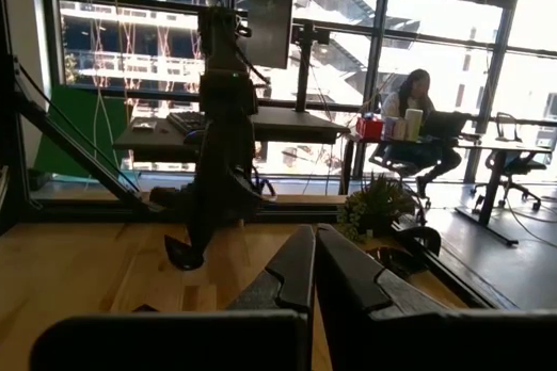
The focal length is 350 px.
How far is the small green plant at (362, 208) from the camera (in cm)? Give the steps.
Physical span ≈ 14.9 cm
Edges: (338, 222), (403, 188)
Span in the image = sqrt((403 - 338)^2 + (222 - 188)^2) = 73 px
Distance from the camera = focal length * physical span / span in the image = 350 * 14.9 / 73 = 71.4 cm
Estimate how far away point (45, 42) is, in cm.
296.2
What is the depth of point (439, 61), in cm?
364.1
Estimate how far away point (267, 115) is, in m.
1.379
